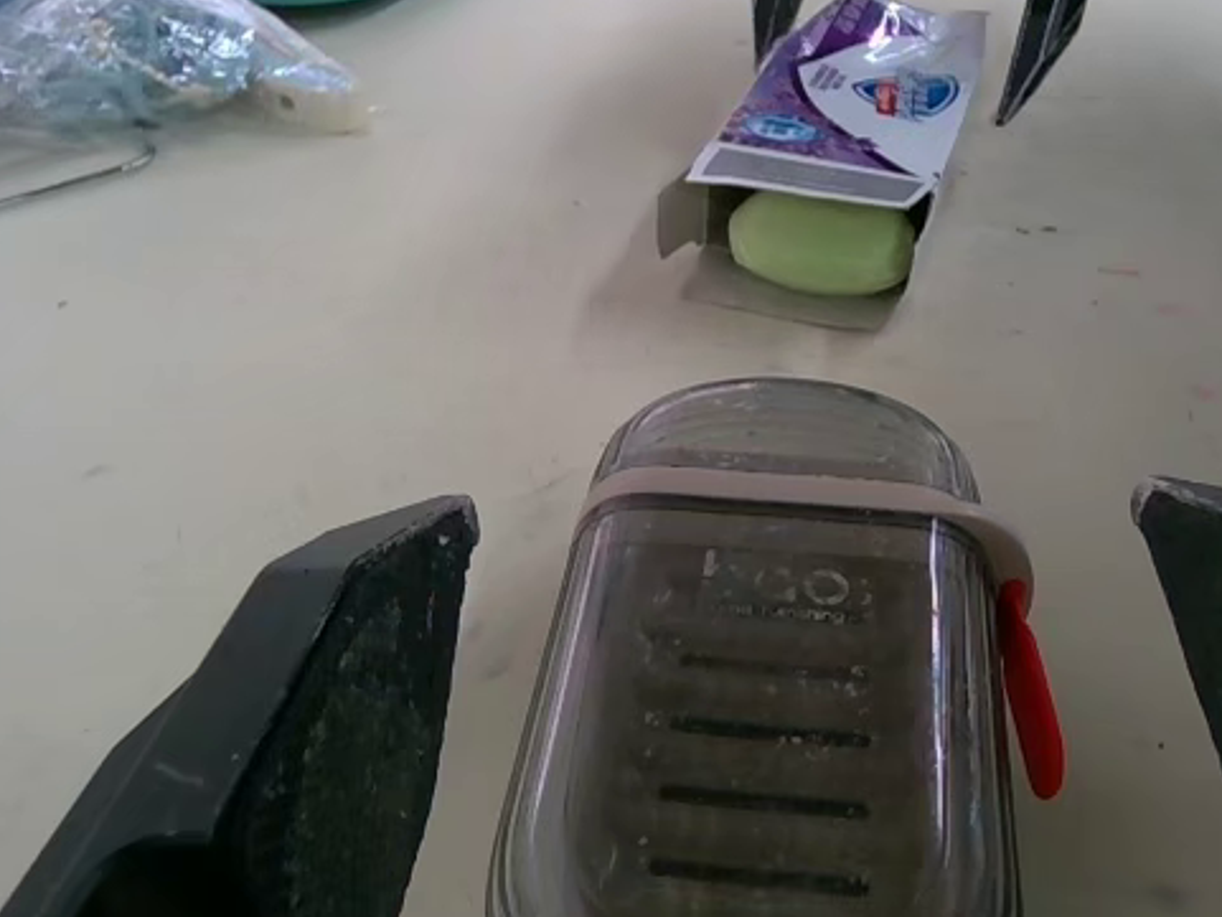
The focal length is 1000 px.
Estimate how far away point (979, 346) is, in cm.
24.4
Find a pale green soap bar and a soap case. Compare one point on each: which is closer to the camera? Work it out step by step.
Pale green soap bar: at (816, 240), depth ≈ 24.9 cm
Soap case: at (776, 781), depth ≈ 11.4 cm
Depths: 11.4 < 24.9
Closer to the camera: soap case
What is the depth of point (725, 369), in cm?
23.9
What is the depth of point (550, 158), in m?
0.33
